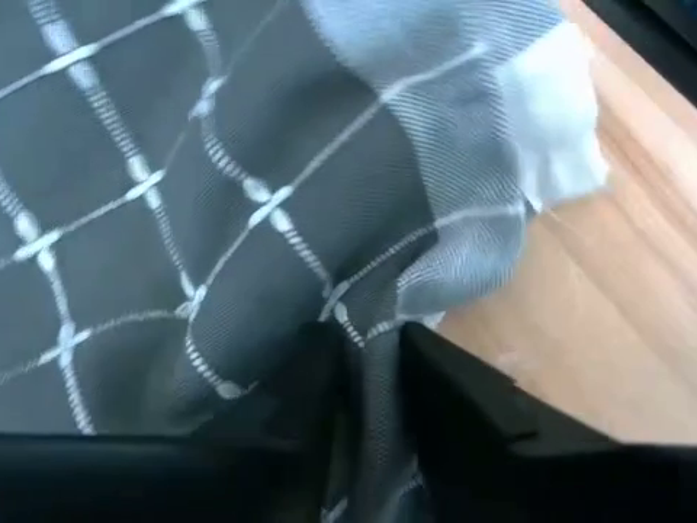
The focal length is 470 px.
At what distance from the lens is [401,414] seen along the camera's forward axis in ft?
0.315

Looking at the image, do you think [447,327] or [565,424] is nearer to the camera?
[565,424]

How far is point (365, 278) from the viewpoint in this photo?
10.4cm

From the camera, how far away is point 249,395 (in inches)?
2.73

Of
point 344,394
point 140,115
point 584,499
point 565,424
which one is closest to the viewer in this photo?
point 584,499

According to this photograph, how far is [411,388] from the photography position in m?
0.091

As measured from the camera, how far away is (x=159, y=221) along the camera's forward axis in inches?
4.58

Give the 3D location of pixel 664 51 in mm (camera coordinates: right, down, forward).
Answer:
(84, -56, 132)

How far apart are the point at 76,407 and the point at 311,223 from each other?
0.071 metres

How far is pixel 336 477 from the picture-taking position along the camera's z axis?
0.313 ft

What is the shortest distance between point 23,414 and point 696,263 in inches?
6.43

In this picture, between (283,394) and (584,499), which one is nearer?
(584,499)

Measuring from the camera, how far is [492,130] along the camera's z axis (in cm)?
10.7

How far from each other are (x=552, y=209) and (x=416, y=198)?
3.7cm

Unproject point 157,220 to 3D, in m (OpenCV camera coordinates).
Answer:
(-0.049, -0.011, 0.116)

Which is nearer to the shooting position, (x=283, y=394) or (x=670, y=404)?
(x=283, y=394)

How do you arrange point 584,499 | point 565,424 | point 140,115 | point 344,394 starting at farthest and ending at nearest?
point 140,115 > point 344,394 > point 565,424 > point 584,499

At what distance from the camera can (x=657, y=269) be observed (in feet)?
0.379

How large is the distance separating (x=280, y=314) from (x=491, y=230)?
0.165 ft

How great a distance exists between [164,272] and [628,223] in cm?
11.4

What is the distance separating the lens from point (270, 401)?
0.068 m

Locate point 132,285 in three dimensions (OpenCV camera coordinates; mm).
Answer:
(-54, 6, 113)

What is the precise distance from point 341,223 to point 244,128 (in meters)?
0.035
